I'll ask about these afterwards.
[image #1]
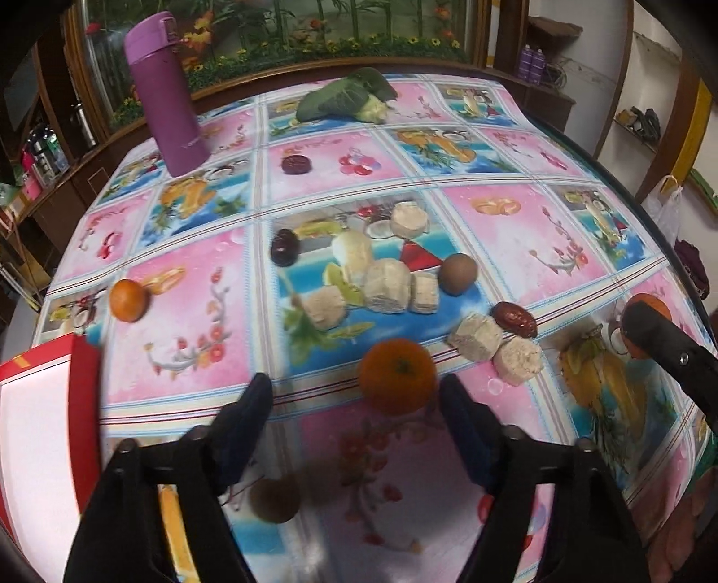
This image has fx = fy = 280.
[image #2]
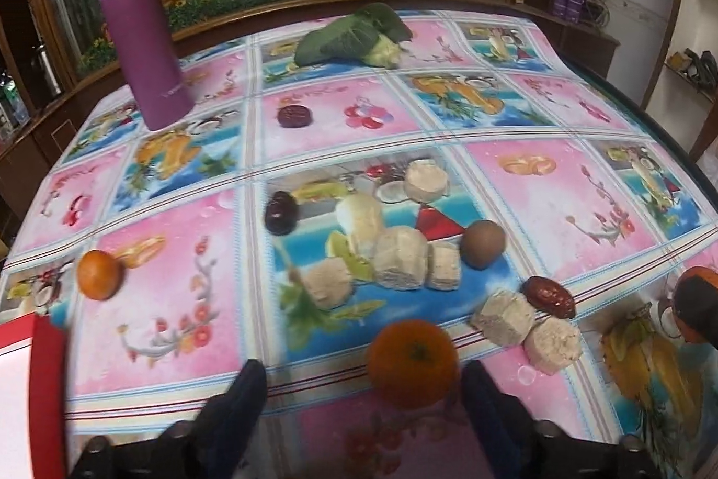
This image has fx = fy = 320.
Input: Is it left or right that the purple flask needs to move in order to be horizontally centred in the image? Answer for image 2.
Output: Right
